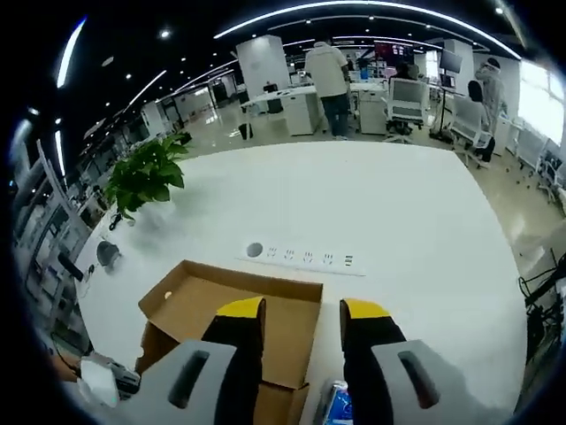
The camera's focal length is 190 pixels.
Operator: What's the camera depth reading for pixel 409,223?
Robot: In this image, the depth of pixel 409,223 is roughly 15.5 in.
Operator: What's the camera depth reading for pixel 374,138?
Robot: In this image, the depth of pixel 374,138 is roughly 98.3 in.
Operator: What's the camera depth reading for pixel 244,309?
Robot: In this image, the depth of pixel 244,309 is roughly 3.5 in.
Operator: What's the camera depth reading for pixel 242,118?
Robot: In this image, the depth of pixel 242,118 is roughly 175.1 in.
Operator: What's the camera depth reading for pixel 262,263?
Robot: In this image, the depth of pixel 262,263 is roughly 15.6 in.
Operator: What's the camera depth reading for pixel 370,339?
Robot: In this image, the depth of pixel 370,339 is roughly 2.5 in.
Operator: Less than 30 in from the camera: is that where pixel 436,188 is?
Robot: yep
